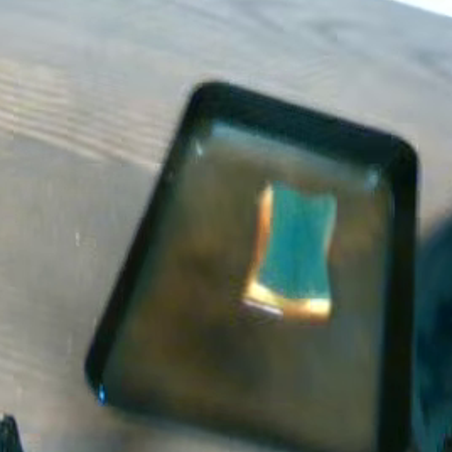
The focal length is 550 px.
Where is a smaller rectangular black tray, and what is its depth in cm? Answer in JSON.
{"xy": [181, 336], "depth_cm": 35.2}
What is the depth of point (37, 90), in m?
0.445
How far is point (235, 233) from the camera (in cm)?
40.3
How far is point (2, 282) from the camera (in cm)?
35.1
